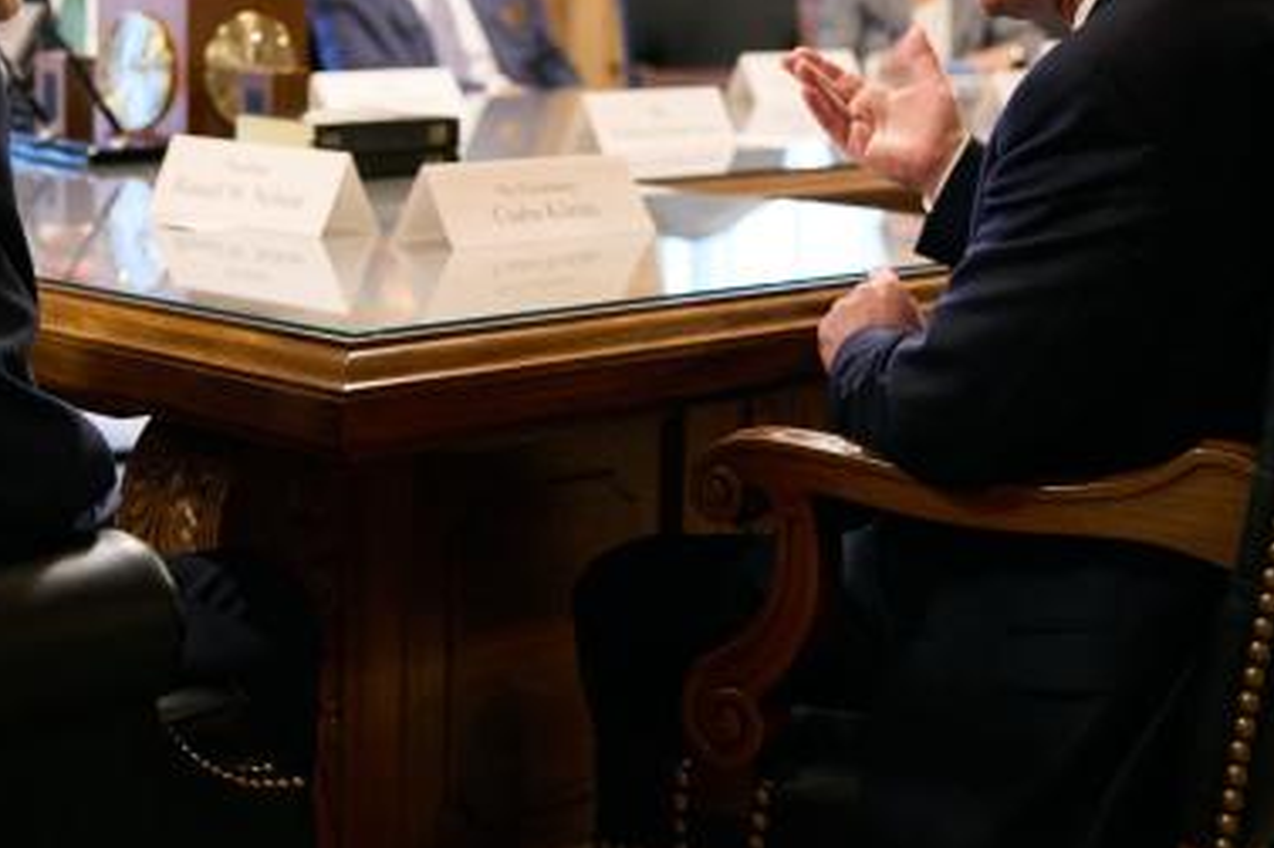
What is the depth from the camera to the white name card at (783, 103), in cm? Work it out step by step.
Edges: (732, 71), (856, 71)
Real size parallel to the image plane ~ 20.4 cm
Apparent size = 856 - 732 = 124 px
Focal length ~ 2560 px
Depth = focal length * real size / apparent size = 2560 * 20.4 / 124 = 421.2 cm
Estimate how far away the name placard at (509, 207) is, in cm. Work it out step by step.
Edges: (399, 221), (648, 210)
Real size parallel to the image plane ~ 25.4 cm
Apparent size = sqrt((648 - 399)**2 + (221 - 210)**2) = 249 px
Depth = focal length * real size / apparent size = 2560 * 25.4 / 249 = 261.1 cm
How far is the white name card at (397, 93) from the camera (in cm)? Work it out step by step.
Edges: (309, 95), (464, 93)
Real size parallel to the image plane ~ 23.3 cm
Apparent size = sqrt((464 - 309)**2 + (95 - 93)**2) = 155 px
Depth = focal length * real size / apparent size = 2560 * 23.3 / 155 = 384.8 cm
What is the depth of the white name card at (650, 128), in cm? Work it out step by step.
Edges: (593, 139), (735, 129)
Real size parallel to the image plane ~ 21.4 cm
Apparent size = sqrt((735 - 593)**2 + (139 - 129)**2) = 142 px
Depth = focal length * real size / apparent size = 2560 * 21.4 / 142 = 385.8 cm
